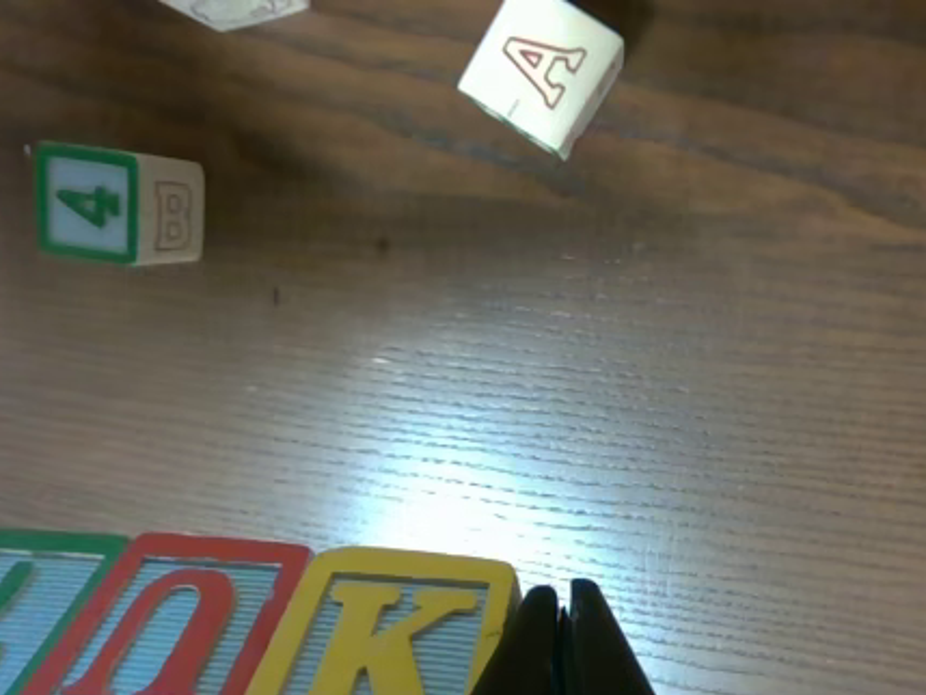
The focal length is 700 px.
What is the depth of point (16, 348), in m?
0.230
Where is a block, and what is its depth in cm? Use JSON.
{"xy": [542, 72], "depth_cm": 16.7}
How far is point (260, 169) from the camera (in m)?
0.208
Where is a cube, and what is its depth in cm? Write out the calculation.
Pixel: (121, 201)
Edge pixels: (111, 263), (125, 151)
Span in the image = sqrt((125 - 111)**2 + (263 - 151)**2) = 113 px
Real span ~ 3.0 cm
Distance from the camera = focal length * real span / span in the image = 700 * 3.0 / 113 = 18.6 cm
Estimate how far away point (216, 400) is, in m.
0.226
